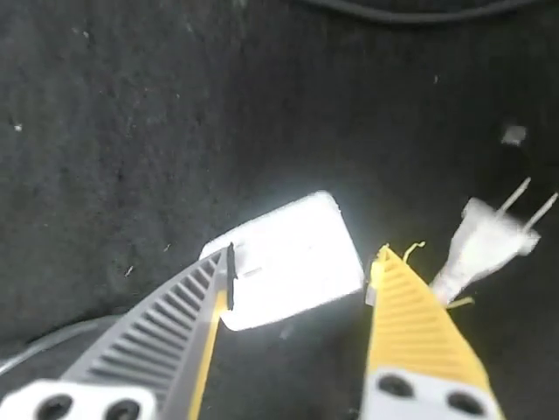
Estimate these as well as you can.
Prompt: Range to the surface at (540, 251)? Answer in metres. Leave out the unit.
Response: 0.147

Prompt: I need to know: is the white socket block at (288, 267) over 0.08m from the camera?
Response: yep

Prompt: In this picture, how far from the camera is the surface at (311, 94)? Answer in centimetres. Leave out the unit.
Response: 12.5

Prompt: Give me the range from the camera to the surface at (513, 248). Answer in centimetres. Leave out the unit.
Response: 13.7

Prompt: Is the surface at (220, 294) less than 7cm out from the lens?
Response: nope

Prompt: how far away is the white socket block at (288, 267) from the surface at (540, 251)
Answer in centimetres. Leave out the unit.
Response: 9.5

